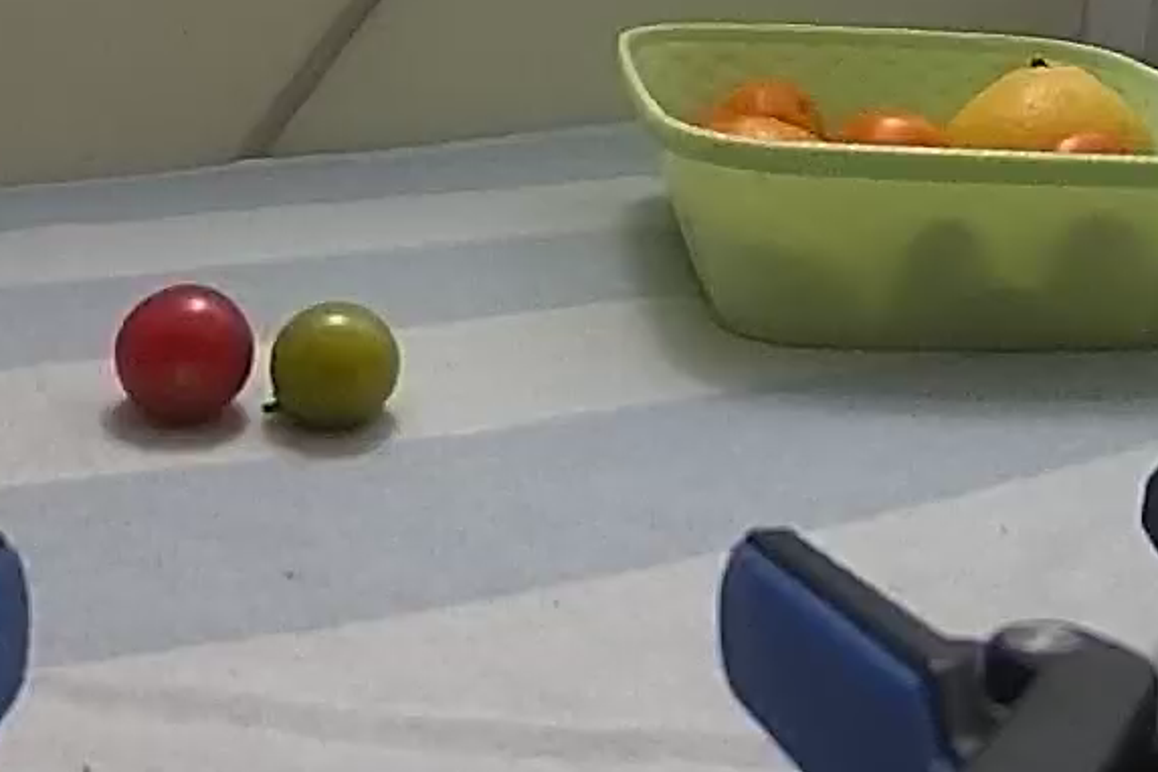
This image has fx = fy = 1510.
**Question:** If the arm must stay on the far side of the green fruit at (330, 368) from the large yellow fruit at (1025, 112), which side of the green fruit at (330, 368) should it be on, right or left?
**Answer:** Left

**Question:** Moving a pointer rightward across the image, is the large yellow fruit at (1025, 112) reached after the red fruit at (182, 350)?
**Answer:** Yes

